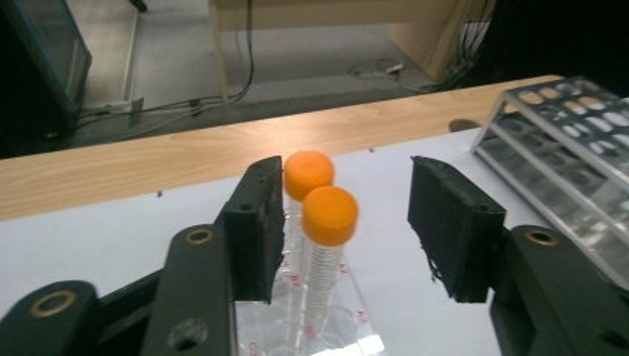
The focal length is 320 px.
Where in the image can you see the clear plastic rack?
(312, 330)

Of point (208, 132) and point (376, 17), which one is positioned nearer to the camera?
point (208, 132)

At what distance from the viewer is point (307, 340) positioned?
13.3cm

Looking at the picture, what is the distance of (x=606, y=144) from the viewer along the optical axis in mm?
238

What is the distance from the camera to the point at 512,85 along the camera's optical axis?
1.588 feet

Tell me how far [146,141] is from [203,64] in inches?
64.52

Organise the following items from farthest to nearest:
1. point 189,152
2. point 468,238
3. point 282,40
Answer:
point 282,40, point 189,152, point 468,238

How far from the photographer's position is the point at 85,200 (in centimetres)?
28.2

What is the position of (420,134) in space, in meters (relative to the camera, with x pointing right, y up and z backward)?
(0.126, 0.052, -0.383)

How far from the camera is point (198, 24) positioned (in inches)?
85.59

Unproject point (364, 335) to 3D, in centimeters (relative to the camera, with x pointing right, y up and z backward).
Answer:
(2.1, -6.7, -13.6)

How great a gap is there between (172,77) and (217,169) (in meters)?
1.598

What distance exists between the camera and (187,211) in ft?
0.846

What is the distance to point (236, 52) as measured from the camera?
1866 mm

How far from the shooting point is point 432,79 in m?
1.816

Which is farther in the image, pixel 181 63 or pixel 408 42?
pixel 408 42

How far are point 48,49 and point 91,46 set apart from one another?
2.739ft

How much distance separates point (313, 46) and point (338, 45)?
17.3cm
